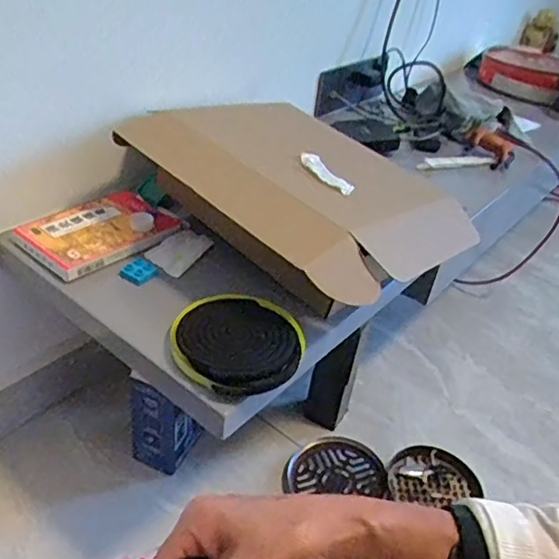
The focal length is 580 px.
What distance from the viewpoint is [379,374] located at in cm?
101.8

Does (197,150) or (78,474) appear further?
(78,474)

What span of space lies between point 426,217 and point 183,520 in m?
0.64

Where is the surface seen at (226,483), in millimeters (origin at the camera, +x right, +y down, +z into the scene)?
(-78, 298, 851)

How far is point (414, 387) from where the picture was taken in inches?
39.52

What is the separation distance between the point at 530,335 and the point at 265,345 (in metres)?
0.77

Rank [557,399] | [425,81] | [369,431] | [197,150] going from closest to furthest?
[197,150]
[369,431]
[557,399]
[425,81]

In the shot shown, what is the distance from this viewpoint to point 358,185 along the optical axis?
34.30 inches

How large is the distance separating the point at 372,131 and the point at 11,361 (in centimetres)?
72.3

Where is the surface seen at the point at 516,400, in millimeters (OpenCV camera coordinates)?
(413, 211, 1017)

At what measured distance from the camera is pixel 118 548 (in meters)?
0.76

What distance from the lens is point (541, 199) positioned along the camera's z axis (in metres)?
1.47

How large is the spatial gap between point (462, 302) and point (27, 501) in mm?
876

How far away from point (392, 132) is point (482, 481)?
612 mm

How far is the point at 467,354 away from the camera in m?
1.09

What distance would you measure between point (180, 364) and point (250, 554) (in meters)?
0.31

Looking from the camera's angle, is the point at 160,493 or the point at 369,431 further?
the point at 369,431

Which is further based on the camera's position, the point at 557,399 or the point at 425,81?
the point at 425,81

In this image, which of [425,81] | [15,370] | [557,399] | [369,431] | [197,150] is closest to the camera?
[197,150]

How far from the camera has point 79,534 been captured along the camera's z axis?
77.5 centimetres

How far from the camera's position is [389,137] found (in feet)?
3.49

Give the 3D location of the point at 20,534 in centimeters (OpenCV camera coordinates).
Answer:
(-33.4, 32.9, 75.1)

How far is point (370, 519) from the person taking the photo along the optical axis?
0.31 m
